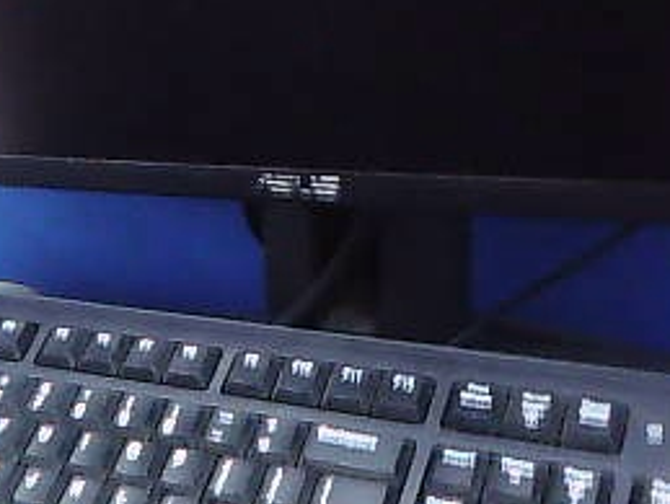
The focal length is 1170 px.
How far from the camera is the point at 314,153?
0.367m

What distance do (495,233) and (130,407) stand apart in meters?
0.172

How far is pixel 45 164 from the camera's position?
1.323ft

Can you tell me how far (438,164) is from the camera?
0.355 m

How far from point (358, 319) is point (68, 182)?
117mm

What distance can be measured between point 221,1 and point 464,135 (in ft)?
0.267

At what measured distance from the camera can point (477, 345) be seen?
1.606 ft

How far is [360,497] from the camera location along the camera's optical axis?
14.93 inches

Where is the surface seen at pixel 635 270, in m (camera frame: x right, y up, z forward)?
(0.125, -0.008, 0.509)

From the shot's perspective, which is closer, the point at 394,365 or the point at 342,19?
the point at 342,19

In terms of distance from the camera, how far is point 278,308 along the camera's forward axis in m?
0.456

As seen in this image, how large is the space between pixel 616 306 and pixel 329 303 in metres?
0.145

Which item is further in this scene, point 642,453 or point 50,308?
point 50,308

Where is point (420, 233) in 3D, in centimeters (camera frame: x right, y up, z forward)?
(2.9, 0.6, 41.5)

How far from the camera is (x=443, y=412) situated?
39.6cm

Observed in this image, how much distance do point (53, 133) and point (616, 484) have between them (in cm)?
21.5

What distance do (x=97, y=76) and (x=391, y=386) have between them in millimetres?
143

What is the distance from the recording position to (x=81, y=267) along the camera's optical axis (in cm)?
59.3

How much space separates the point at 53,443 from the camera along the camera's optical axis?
0.418 meters

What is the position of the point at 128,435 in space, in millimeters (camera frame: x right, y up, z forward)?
(-75, -66, 417)
